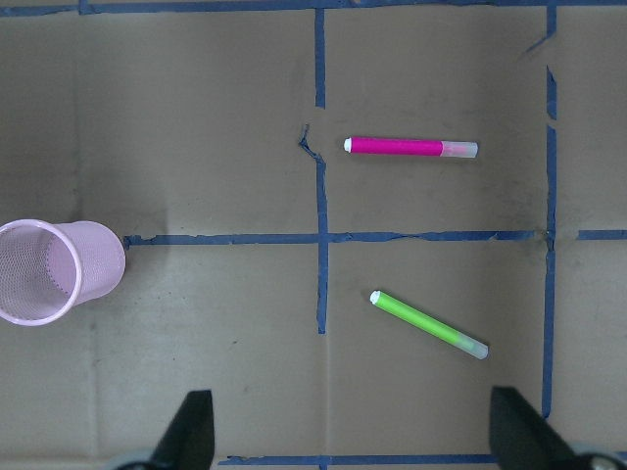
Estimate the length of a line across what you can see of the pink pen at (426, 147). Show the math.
Actual size: about 13.5 cm
Endpoints: (344, 144), (477, 150)
Size in pixels = sqrt((477 - 344)^2 + (150 - 144)^2) = 133 px
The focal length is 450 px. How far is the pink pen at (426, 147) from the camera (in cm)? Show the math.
Distance = focal length * actual size / size in pixels = 450 * 13.5 / 133 = 45.7 cm
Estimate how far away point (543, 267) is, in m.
0.474
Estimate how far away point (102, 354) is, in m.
0.479
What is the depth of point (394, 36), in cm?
46.3
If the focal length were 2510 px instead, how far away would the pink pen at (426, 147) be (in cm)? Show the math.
Distance = focal length * actual size / size in pixels = 2510 * 13.5 / 133 = 254.8 cm
